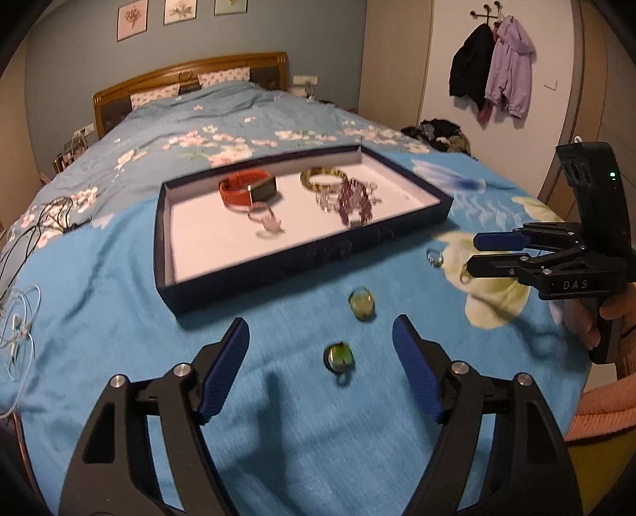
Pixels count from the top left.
| the spot at (213, 228) distance to camera | 23 centimeters. |
| the spot at (296, 106) distance to camera | 120 centimeters. |
| the spot at (446, 75) distance to camera | 130 centimeters. |
| the spot at (385, 333) distance to camera | 16 centimeters. |
| the spot at (158, 154) distance to camera | 49 centimeters. |
| the spot at (471, 100) distance to camera | 123 centimeters. |
